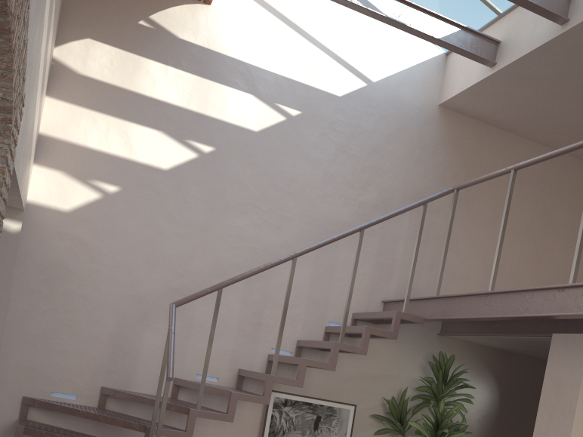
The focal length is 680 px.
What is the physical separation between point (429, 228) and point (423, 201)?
43.3 inches

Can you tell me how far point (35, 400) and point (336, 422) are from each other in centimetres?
268

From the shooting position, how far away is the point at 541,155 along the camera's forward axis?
16.5ft

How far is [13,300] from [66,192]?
99 centimetres

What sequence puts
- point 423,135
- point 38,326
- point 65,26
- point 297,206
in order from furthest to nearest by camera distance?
1. point 423,135
2. point 297,206
3. point 65,26
4. point 38,326

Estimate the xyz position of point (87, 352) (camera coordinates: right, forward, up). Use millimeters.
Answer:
(-1736, 5794, -1122)

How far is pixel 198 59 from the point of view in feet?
21.4

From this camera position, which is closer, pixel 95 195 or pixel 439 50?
pixel 95 195

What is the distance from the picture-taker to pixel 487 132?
742 centimetres

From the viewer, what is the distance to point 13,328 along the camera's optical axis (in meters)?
5.64

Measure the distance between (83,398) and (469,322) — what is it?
3.61 m

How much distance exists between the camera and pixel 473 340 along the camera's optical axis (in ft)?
22.1

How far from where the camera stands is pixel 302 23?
6893 millimetres

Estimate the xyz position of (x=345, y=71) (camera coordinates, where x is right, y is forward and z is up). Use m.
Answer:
(0.52, 6.97, 1.33)

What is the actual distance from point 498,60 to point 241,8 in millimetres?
2300

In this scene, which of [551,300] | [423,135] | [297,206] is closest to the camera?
[551,300]

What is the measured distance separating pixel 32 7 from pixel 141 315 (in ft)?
9.27

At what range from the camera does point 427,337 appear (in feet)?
22.5

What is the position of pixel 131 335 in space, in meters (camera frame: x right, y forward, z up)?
(-1.39, 5.94, -1.00)

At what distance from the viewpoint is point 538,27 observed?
5.93 m

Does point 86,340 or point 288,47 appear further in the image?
point 288,47

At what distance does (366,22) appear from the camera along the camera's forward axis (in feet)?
23.4

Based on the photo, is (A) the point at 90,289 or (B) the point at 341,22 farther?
(B) the point at 341,22
